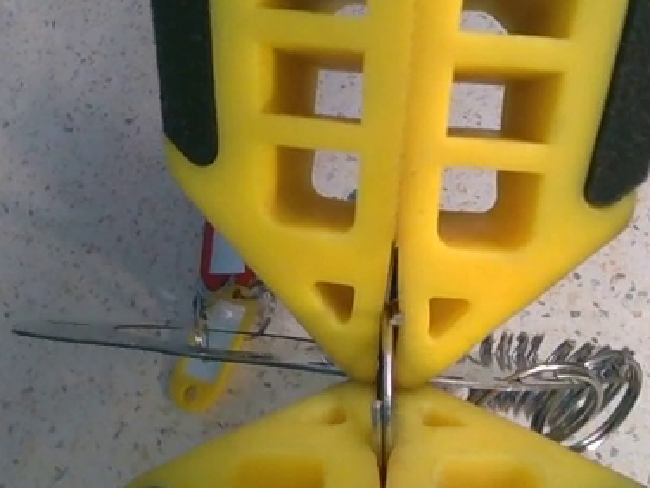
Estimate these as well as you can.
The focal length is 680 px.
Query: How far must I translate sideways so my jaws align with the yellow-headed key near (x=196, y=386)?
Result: Left 2.7 inches
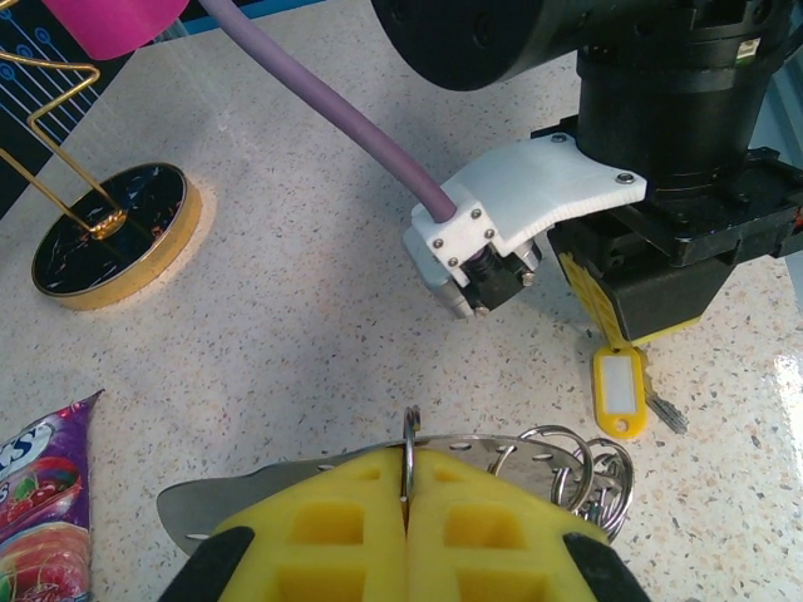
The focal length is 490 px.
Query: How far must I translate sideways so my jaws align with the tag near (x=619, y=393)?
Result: Right 4.0 inches
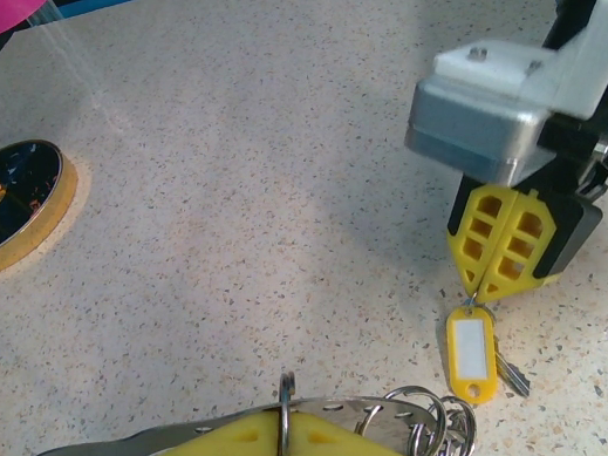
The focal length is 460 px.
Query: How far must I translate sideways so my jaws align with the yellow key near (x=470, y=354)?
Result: Right 3.7 inches
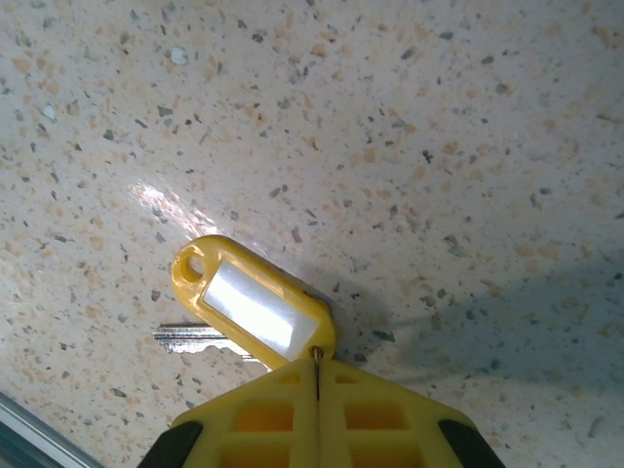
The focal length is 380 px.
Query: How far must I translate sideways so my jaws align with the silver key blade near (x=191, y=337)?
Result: Left 1.4 inches
